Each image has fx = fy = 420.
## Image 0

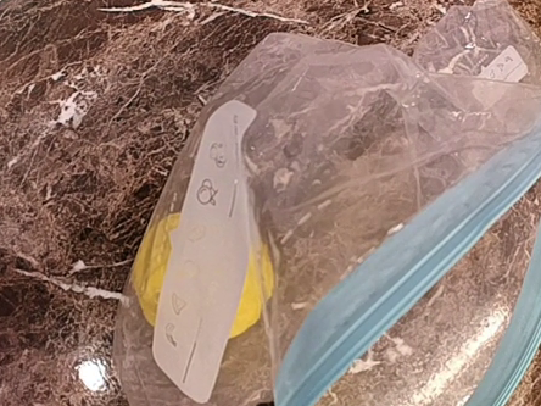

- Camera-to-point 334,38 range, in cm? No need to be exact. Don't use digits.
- thirty-one centimetres
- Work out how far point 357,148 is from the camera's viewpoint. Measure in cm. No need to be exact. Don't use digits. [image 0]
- twenty-eight centimetres
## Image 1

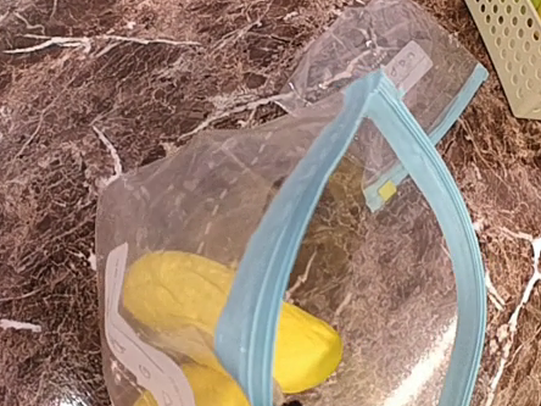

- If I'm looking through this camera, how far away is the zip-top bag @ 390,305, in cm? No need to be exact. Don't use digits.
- twenty-seven centimetres
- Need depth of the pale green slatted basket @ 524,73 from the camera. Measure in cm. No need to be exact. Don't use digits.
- thirty-one centimetres
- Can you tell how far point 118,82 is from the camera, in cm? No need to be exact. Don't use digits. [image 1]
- twenty-nine centimetres
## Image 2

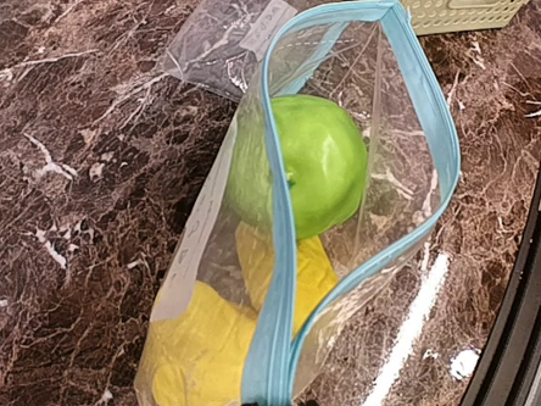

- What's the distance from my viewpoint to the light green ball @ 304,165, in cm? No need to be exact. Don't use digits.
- eighteen centimetres
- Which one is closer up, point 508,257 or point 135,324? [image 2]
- point 135,324
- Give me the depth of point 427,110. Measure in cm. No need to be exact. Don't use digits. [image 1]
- thirty-two centimetres
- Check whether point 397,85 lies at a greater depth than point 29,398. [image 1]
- yes
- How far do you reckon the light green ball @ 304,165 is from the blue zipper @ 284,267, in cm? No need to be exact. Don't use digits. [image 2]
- nine centimetres
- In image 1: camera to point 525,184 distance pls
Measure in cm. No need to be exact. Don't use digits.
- thirty-two centimetres
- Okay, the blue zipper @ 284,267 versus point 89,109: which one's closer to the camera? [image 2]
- the blue zipper @ 284,267
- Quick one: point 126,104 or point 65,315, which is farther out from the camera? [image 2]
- point 126,104
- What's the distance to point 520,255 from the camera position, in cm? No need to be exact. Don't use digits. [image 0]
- twenty-seven centimetres
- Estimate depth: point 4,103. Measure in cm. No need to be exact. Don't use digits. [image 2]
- thirty-two centimetres
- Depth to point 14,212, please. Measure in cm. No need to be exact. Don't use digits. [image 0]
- twenty-five centimetres
